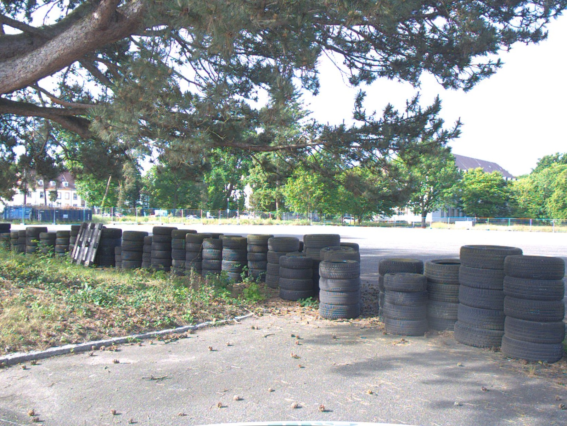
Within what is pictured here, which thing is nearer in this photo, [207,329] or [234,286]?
[207,329]

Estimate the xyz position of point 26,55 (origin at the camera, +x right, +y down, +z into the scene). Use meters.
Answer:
(-3.93, -2.29, 8.72)

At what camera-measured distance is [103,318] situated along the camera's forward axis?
700 centimetres

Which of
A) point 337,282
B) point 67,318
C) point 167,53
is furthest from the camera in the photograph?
point 337,282

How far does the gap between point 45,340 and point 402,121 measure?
25.1ft

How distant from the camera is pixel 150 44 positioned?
5530mm

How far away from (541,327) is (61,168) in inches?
516

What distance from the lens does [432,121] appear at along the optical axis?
11560 mm

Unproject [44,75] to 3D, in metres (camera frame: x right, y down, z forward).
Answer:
(-3.63, -2.00, 8.70)

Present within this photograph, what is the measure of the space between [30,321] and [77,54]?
3.82 m

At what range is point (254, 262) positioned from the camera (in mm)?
12271

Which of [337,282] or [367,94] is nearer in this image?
[337,282]

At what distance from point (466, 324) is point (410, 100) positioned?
17.6 ft

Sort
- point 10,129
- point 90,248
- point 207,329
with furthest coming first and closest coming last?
point 90,248
point 10,129
point 207,329

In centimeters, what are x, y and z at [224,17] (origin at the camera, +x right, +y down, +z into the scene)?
(-36, -113, 347)

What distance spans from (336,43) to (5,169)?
41.2 feet

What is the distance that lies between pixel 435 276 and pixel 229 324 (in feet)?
9.49

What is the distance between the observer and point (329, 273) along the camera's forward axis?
28.0 ft

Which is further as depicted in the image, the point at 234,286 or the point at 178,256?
the point at 178,256

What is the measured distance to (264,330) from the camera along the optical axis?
25.2ft

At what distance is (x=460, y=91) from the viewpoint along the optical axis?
385 inches

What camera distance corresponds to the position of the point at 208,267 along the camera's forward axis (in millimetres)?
12847

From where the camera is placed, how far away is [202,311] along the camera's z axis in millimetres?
8094
